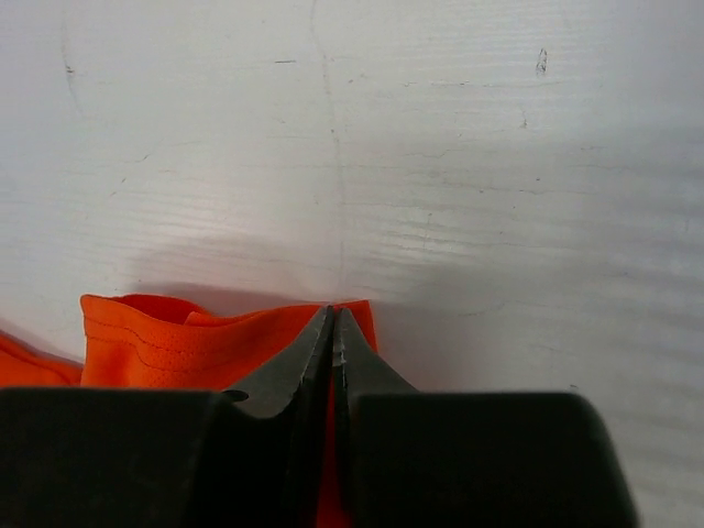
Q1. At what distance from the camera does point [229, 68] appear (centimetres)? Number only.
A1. 16.4

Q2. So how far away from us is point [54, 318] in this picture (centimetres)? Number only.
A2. 20.0

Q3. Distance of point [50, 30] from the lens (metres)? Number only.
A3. 0.189

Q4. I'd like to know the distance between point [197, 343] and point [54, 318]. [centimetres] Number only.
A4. 10.0

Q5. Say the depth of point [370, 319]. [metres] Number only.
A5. 0.150

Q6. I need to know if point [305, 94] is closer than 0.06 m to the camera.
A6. no

